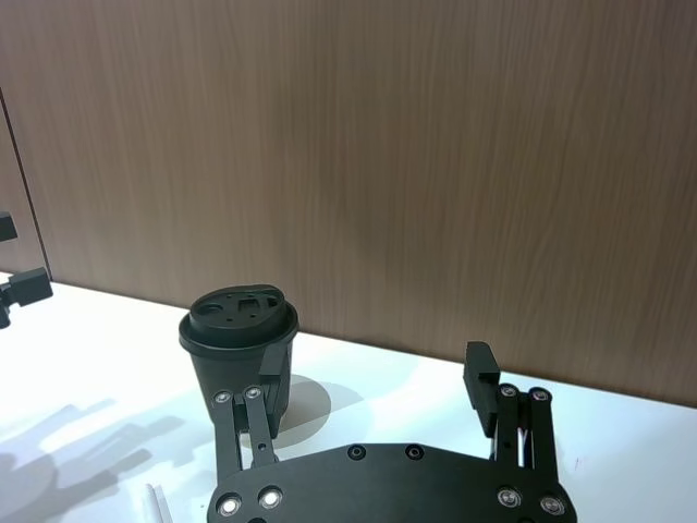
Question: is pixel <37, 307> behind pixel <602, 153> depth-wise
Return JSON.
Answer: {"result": true}

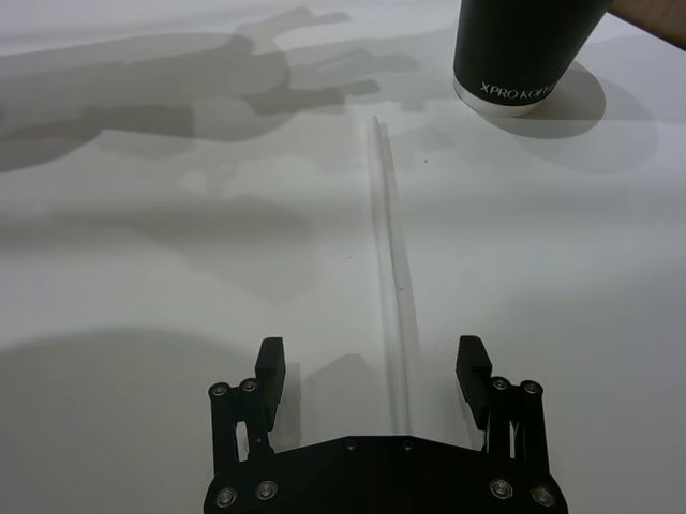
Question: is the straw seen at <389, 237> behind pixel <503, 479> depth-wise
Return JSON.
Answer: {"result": true}

